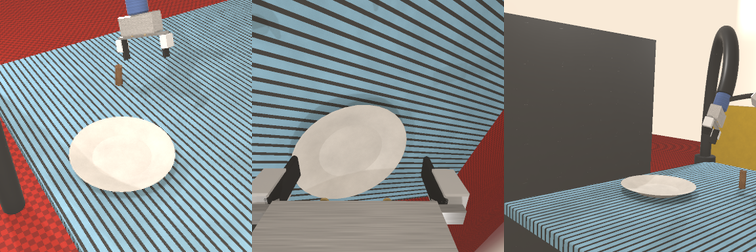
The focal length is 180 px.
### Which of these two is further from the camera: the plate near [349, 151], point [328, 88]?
The plate near [349, 151].

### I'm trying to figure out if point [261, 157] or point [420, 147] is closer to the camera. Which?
Point [261, 157].

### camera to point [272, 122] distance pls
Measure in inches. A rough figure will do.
About 10 in.

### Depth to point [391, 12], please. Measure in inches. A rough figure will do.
About 10 in.

